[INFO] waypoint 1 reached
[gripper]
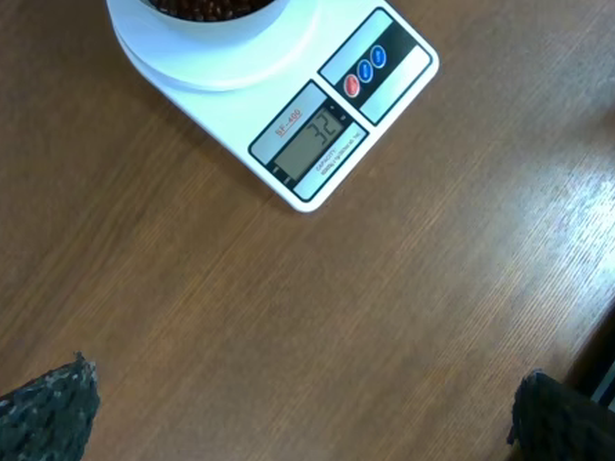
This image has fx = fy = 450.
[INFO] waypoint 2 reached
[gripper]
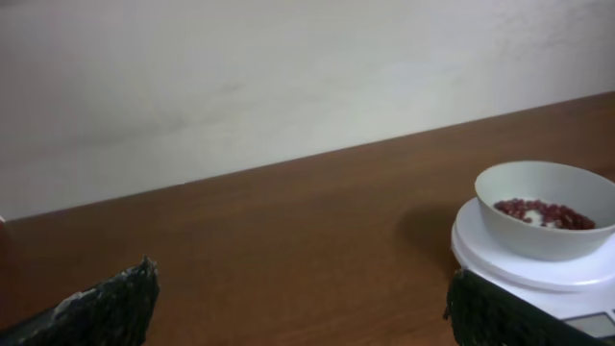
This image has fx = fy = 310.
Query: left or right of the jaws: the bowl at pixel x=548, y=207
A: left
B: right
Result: B: right
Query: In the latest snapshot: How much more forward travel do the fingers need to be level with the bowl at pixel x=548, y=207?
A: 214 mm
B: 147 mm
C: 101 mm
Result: A: 214 mm
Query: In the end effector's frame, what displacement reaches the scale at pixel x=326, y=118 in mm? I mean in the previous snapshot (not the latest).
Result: Right by 9 mm; up by 9 mm; forward by 244 mm
